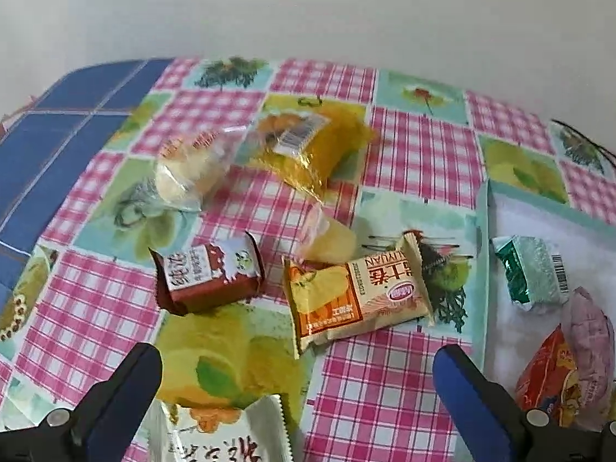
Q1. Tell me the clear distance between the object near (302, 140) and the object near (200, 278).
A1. 5.3 cm

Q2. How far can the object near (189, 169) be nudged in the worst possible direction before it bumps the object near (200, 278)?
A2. 4.1 cm

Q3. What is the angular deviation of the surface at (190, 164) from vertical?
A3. 59 deg

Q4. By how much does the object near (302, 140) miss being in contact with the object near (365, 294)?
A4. 5.9 cm

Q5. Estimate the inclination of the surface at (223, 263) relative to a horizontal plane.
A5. 1 deg

